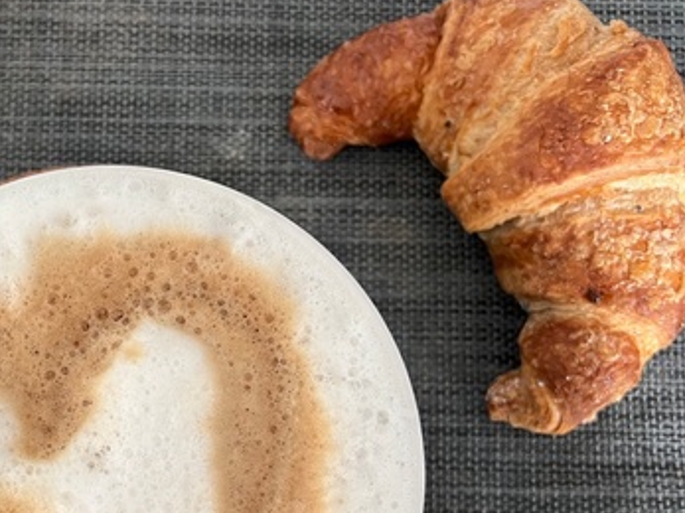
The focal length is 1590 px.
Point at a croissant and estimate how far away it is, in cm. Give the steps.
Position in the image: (541, 172)
Endpoints: (435, 10), (656, 350)
Apparent size = sqrt((656 - 435)^2 + (350 - 10)^2) = 406 px
True size ≈ 7.0 cm
Distance from the camera = focal length * true size / apparent size = 1590 * 7.0 / 406 = 27.4 cm
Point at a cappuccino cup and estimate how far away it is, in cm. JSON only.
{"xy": [111, 486], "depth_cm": 25.6}
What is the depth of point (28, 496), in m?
0.257
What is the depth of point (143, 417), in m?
0.257
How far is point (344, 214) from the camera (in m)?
0.297
